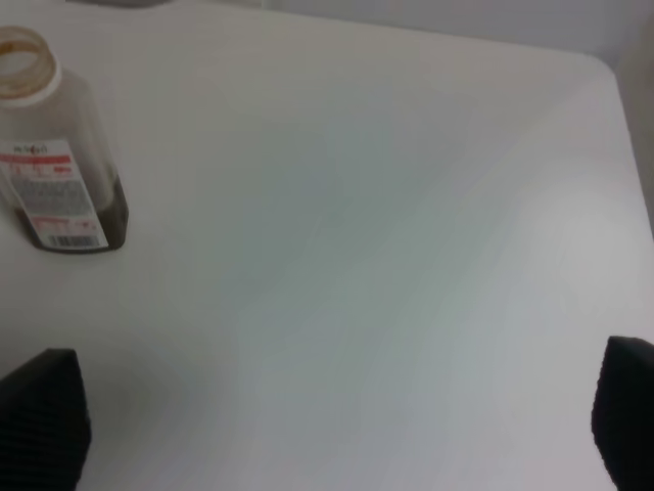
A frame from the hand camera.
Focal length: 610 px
(1) Estimate how far from the lens the point at (416, 393) is.
Solution: around 380 mm
(2) The bottle at (56, 153) is it farther from camera than the point at (521, 302)? Return a boolean.
Solution: false
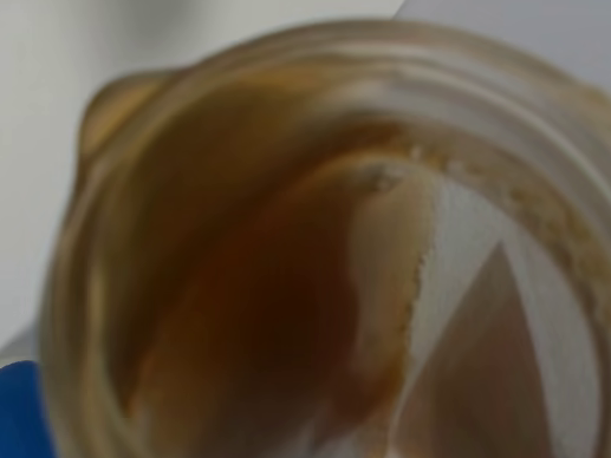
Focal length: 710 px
(3) Estimate how far from the lens the point at (88, 82) is.
Solution: around 260 mm
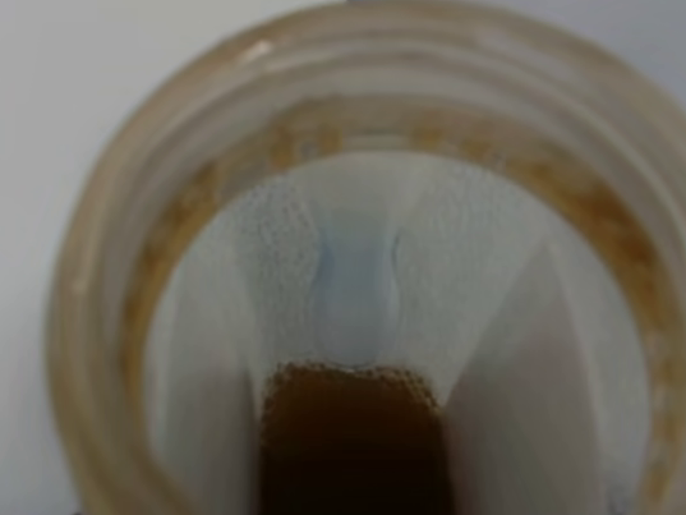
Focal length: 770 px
(4) Estimate how far from the lens the point at (3, 35) is.
Solution: around 398 mm
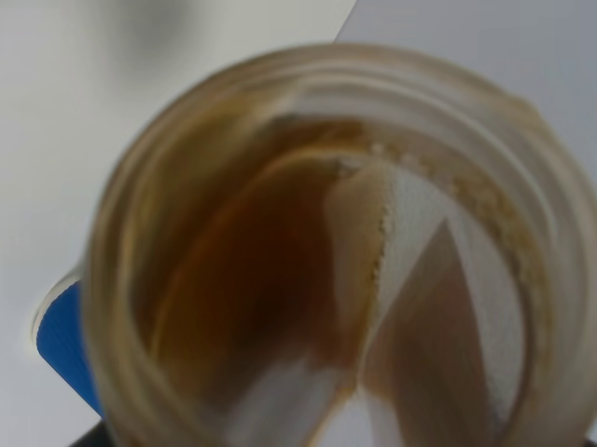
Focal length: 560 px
(5) Estimate how far from the lens the point at (22, 169) is.
Solution: around 240 mm
